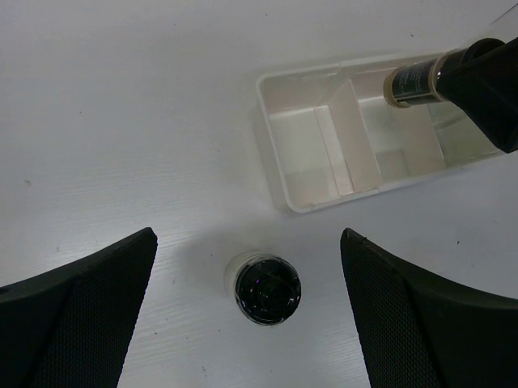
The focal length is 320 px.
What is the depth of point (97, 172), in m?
0.36
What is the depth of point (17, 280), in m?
0.33
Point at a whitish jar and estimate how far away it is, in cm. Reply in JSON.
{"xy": [265, 288], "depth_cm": 25.8}
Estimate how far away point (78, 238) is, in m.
0.35
